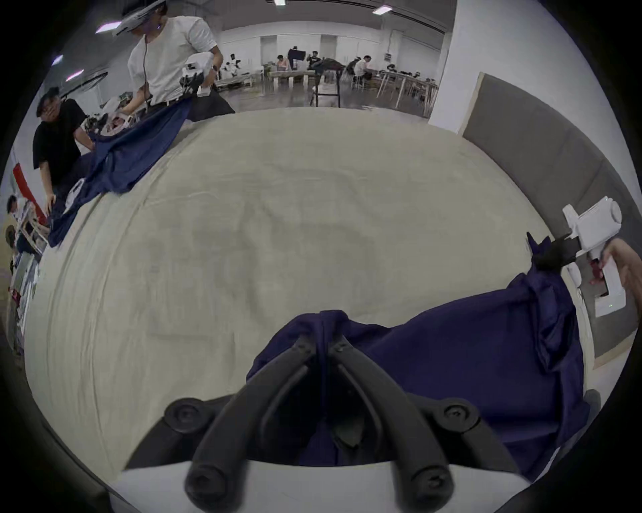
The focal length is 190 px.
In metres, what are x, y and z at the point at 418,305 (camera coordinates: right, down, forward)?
(0.098, 0.049, 0.173)

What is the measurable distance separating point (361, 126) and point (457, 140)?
47.3 cm

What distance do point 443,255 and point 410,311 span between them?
9.6cm

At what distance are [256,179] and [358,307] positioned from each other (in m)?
0.24

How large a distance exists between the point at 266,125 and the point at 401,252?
49.0 cm

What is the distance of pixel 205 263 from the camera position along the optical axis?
0.602ft

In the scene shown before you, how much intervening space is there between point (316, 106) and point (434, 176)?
8.752ft

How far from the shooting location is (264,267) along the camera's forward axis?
0.19 m

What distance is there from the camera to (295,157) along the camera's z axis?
1.028ft

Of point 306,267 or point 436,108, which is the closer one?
point 306,267

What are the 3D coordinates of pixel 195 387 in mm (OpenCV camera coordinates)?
(-109, 114, 116)

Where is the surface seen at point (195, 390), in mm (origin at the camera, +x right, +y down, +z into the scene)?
(-109, 116, 114)

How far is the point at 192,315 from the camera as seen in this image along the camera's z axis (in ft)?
0.50

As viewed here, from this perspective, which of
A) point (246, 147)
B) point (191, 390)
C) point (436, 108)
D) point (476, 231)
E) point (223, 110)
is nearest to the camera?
point (191, 390)

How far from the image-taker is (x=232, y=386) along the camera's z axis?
0.403 feet

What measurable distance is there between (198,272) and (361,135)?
1.484 feet

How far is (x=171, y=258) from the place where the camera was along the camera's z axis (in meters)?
0.18

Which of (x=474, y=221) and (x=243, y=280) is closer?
(x=243, y=280)

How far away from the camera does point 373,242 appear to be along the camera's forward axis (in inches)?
8.37

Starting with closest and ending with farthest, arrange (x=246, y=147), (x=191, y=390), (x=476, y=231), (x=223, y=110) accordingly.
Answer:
1. (x=191, y=390)
2. (x=476, y=231)
3. (x=246, y=147)
4. (x=223, y=110)

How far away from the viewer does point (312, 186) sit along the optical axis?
0.867ft

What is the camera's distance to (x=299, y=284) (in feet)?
0.59

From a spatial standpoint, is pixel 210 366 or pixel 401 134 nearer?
pixel 210 366
